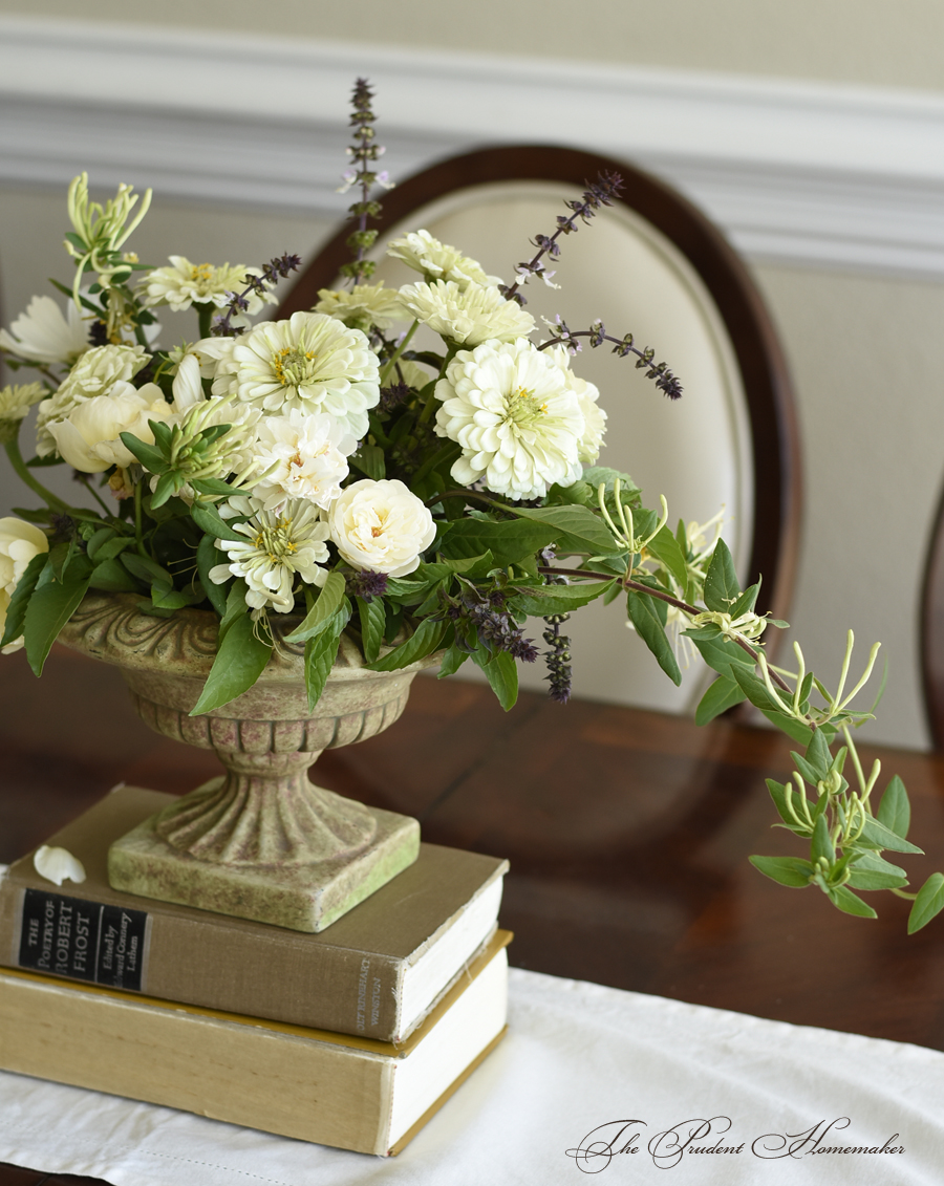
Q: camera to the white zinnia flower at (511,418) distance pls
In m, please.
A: 0.896 meters
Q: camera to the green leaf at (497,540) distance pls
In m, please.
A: 0.906 meters
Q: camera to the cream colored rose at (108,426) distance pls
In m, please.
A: 0.905 meters
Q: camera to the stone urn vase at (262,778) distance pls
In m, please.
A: 1.007 meters
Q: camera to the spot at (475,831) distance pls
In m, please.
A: 1.267 meters
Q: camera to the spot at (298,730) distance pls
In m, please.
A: 0.966 meters
